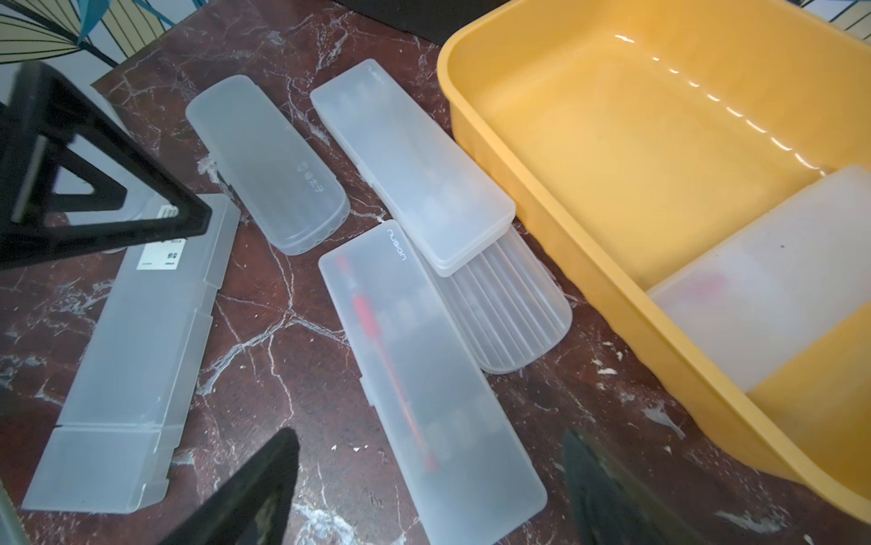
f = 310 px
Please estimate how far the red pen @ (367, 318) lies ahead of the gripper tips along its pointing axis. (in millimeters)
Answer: Still 113 mm.
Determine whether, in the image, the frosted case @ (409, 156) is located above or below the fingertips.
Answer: The frosted case @ (409, 156) appears above the fingertips in the image.
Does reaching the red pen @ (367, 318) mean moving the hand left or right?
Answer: The answer is left.
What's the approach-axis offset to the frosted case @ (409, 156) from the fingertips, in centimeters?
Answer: The frosted case @ (409, 156) is 19 cm ahead.
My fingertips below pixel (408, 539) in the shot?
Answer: No.
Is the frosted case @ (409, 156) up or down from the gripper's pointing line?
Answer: Shift up.
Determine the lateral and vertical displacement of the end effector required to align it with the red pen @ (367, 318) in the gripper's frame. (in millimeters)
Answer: Go 44 mm left and 36 mm down.
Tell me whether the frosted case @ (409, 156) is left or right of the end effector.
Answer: Left, as far as I can tell.
